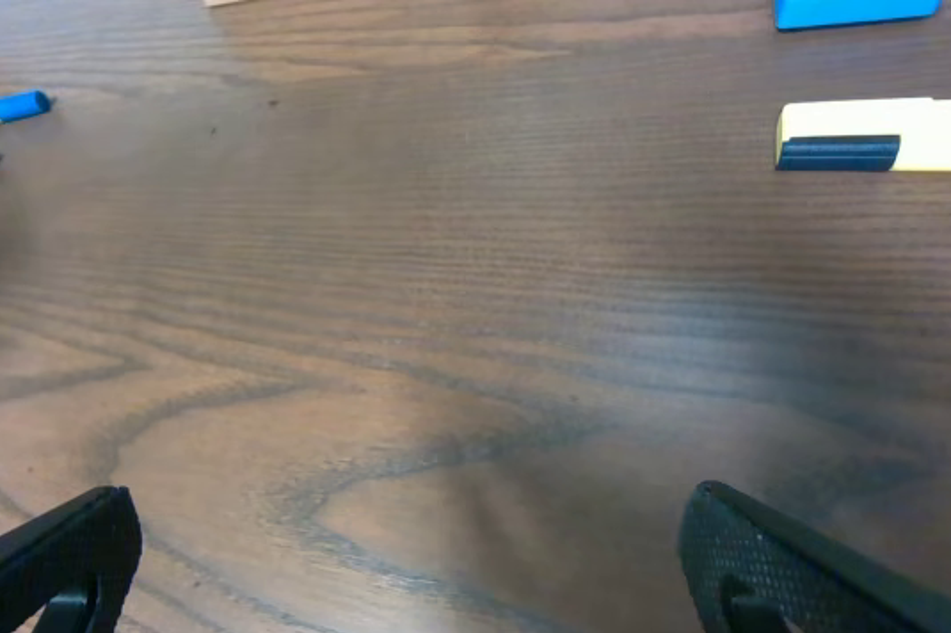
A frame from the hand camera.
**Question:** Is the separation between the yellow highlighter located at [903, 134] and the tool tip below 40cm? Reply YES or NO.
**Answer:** YES.

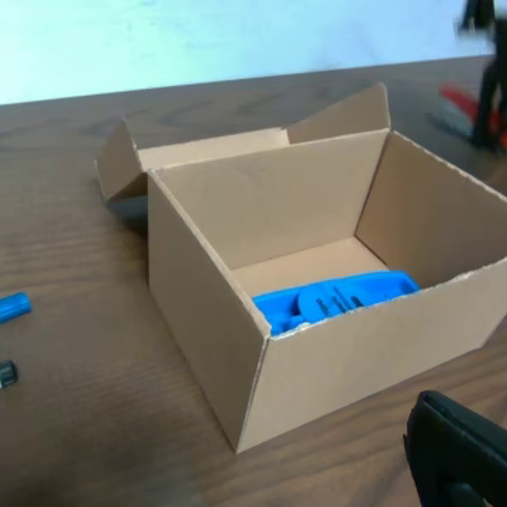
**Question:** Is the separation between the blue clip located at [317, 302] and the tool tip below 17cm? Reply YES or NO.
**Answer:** NO.

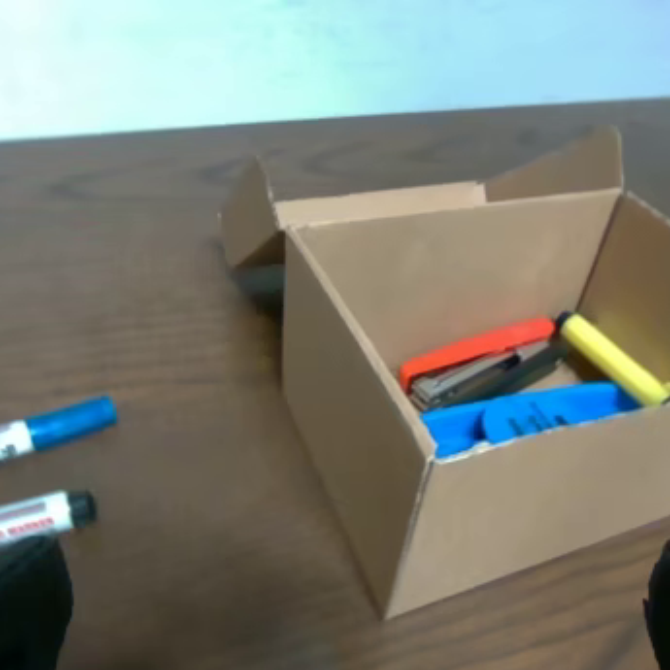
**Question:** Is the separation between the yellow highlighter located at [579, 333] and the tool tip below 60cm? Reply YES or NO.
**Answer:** YES.

